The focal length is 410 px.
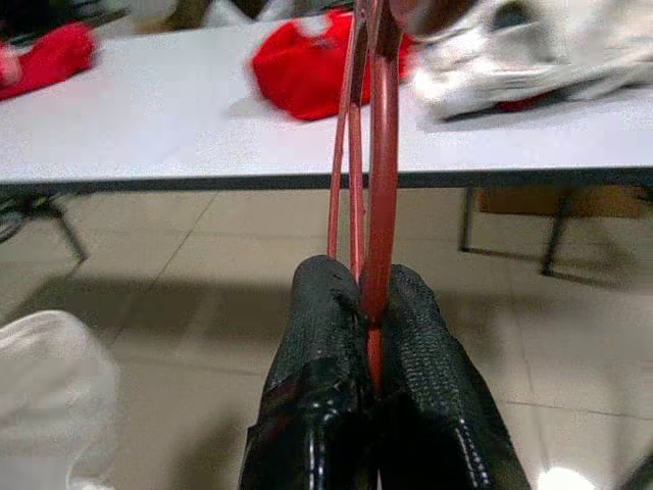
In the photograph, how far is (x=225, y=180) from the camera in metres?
0.369

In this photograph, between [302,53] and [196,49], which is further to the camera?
[196,49]

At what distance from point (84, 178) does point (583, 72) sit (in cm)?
47.1

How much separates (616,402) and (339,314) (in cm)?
103.4

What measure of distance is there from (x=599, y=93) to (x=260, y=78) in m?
0.339

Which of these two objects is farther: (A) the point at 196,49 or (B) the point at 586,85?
(A) the point at 196,49

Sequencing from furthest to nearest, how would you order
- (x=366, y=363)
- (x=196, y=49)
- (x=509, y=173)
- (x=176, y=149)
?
(x=196, y=49) > (x=176, y=149) > (x=509, y=173) > (x=366, y=363)

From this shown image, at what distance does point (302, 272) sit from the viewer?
81mm

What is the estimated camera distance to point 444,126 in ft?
1.249

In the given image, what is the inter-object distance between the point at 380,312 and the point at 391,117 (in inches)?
1.32

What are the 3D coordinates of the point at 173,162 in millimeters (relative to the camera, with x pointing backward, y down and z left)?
(-399, -78, 145)

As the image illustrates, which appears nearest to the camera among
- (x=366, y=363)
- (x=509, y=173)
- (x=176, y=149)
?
(x=366, y=363)

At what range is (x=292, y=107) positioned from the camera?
0.444 meters

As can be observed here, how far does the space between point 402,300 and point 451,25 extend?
44mm

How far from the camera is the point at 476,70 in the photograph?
36.3cm

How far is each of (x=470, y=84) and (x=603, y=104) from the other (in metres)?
0.123

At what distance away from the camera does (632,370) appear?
891 millimetres

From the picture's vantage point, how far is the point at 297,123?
432 mm

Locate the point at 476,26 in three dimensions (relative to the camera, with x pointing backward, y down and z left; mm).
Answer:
(-477, -253, -178)

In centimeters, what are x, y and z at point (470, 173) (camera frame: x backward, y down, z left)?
(-31.8, -5.4, -11.3)

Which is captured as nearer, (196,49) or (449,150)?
(449,150)

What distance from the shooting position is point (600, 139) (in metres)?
0.326

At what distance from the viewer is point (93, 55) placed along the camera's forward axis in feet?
2.613
